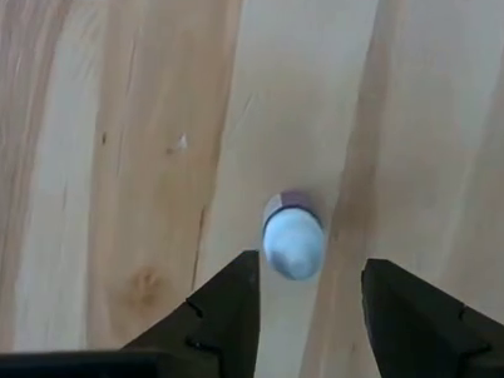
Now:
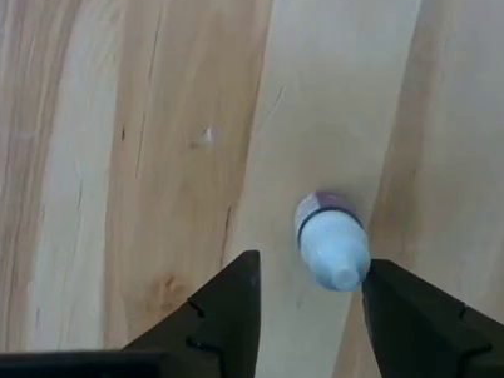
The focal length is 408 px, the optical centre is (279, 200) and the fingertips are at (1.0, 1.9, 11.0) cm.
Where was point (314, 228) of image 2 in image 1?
[276, 225]
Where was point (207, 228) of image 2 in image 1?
[182, 227]
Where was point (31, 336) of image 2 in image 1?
[19, 334]
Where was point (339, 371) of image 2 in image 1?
[308, 359]
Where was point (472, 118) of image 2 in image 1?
[423, 121]
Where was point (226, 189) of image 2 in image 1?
[199, 191]
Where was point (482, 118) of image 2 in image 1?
[433, 121]
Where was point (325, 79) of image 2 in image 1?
[289, 88]
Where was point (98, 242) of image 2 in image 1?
[81, 241]
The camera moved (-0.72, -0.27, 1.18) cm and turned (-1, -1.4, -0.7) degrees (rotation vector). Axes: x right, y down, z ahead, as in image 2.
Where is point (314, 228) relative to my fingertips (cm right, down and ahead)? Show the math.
Match in image 1: (276, 225)
Lens distortion: small
With the camera's turn undone = (276, 225) rotated by (1, 1.4, 0.7) degrees = (286, 218)
Shift in x = 286 - 314 = -28 px
Pixels from centre = 286 - 279 = 7 px
Depth = (focal length * move right - pixels from centre * move ahead) / shift = (408 * (-0.72) - 7 * 1.18) / (-28) = (-293.76 - 8.26) / (-28) = -302.02 / (-28) = 10.8 cm
Right of the camera = (x - centre x) * depth / focal length = (314 - 279) * 10.8 / 408 = 0.9 cm
Down from the camera = (y - centre y) * depth / focal length = (228 - 200) * 10.8 / 408 = 0.7 cm
Offset = (right, down, depth) - fingertips = (0.9, 0.7, 10.8) - (1.0, 1.9, 11.0) = (-0.1, -1.2, -0.2) cm
Would closing now pinch that exact spot? maybe
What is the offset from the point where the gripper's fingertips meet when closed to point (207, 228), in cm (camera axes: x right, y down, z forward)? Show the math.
Match in image 1: (182, 227)
Lens distortion: small
With the camera's turn undone = (182, 227) rotated by (1, 1.4, 0.7) degrees = (192, 219)
Shift in x = 192 - 207 = -15 px
Pixels from centre = 192 - 279 = -87 px
Depth = (focal length * move right - pixels from centre * move ahead) / shift = (408 * (-0.72) - (-87) * 1.18) / (-15) = (-293.76 - (-102.66)) / (-15) = -191.1 / (-15) = 12.7 cm
Right of the camera = (x - centre x) * depth / focal length = (207 - 279) * 12.7 / 408 = -2.2 cm
Down from the camera = (y - centre y) * depth / focal length = (228 - 200) * 12.7 / 408 = 0.9 cm
Offset = (right, down, depth) - fingertips = (-2.2, 0.9, 12.7) - (1.0, 1.9, 11.0) = (-3.2, -1.0, 1.7) cm
Would closing now pinch that exact spot? no
